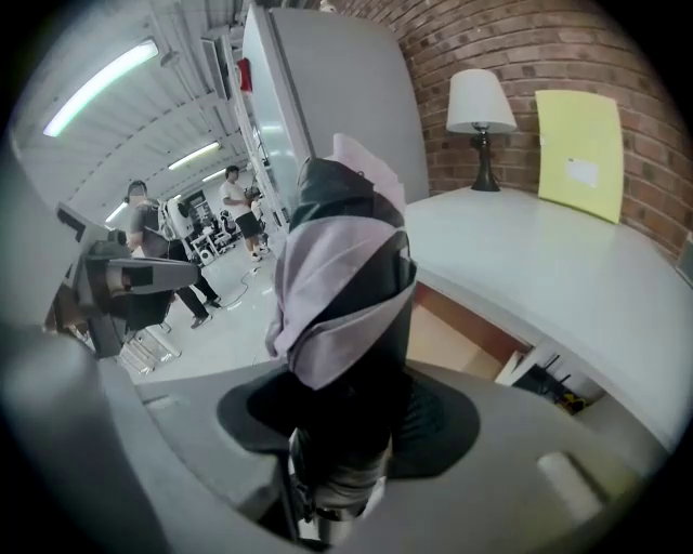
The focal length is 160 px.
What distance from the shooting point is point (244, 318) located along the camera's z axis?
1527 mm

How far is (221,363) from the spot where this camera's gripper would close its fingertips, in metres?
1.609

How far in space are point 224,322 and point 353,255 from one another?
2.049 m

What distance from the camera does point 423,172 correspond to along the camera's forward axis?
0.587 metres

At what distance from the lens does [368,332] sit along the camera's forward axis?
7.1 centimetres

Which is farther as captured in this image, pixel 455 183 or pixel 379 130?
pixel 455 183

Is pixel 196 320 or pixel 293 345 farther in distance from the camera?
pixel 196 320

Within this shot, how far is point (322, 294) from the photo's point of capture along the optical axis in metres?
0.071

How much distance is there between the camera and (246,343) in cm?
124.4

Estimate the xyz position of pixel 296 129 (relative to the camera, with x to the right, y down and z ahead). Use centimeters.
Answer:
(-17.1, -50.1, 43.7)

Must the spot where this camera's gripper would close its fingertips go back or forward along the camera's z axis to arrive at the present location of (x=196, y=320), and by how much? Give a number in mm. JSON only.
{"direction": "forward", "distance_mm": 1460}

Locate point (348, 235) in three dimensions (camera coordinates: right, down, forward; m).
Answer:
(0.001, -0.018, 0.074)

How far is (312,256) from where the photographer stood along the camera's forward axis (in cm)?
7.6

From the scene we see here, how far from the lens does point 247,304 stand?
1.727 metres

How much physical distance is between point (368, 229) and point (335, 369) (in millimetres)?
67

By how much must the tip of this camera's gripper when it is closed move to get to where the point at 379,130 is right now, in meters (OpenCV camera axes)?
(0.116, -0.526, 0.318)

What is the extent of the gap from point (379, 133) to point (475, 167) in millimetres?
451

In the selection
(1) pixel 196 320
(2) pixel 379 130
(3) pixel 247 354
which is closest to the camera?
(2) pixel 379 130

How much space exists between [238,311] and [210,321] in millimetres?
426

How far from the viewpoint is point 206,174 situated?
10.920 ft

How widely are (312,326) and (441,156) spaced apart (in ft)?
3.085

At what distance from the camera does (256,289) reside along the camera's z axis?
6.469 ft

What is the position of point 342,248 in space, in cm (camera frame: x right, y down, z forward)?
(-0.1, -1.2, 7.3)

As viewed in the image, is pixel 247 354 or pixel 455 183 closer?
pixel 455 183

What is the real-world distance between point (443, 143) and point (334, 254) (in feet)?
2.991

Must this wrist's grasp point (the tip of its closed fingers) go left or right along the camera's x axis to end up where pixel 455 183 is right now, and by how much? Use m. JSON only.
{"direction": "right", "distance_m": 0.528}

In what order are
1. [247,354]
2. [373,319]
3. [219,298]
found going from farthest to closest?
[219,298] → [247,354] → [373,319]
